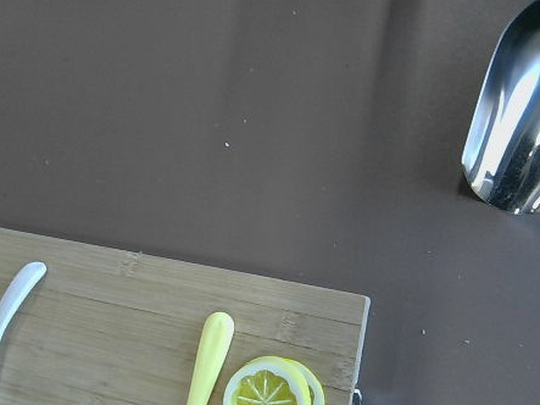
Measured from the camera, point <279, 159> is 44 centimeters away.
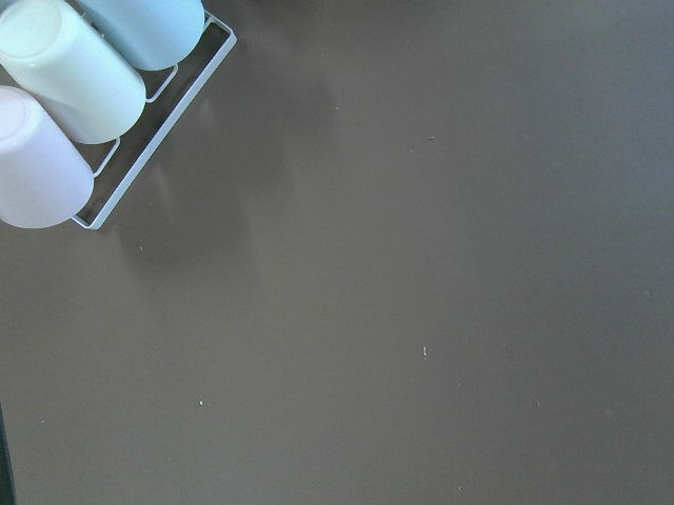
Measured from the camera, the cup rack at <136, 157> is 45 centimeters away.
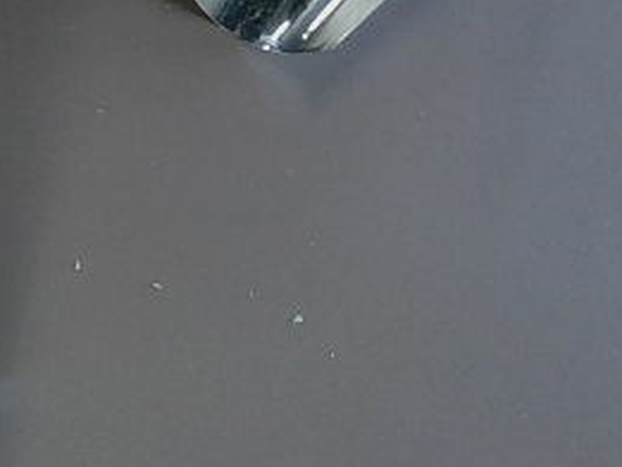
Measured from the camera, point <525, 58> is 41 centimeters away.
